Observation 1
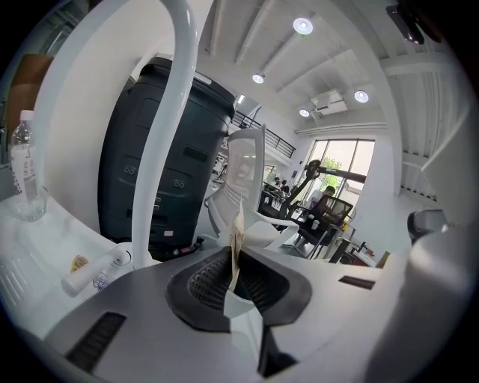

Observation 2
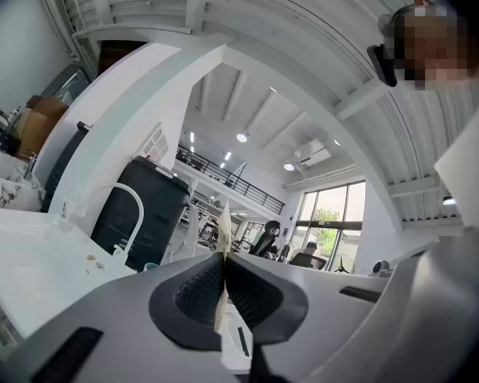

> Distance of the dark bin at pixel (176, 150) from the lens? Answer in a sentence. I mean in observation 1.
The distance between the lens and the dark bin at pixel (176, 150) is 0.424m.
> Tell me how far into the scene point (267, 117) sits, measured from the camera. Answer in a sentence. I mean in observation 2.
The distance between the lens and point (267, 117) is 5.106m.
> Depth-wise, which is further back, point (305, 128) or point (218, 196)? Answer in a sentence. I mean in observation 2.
As for point (305, 128) and point (218, 196), the farther away is point (218, 196).
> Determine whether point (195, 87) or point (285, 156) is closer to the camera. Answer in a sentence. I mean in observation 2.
Point (195, 87) and point (285, 156) differ in depth, and the closer of them is point (195, 87).
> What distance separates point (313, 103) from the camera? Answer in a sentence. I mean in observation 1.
The distance between the lens and point (313, 103) is 3.782m.
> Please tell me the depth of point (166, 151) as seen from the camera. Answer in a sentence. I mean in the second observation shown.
The camera is separated from point (166, 151) by 2.554m.
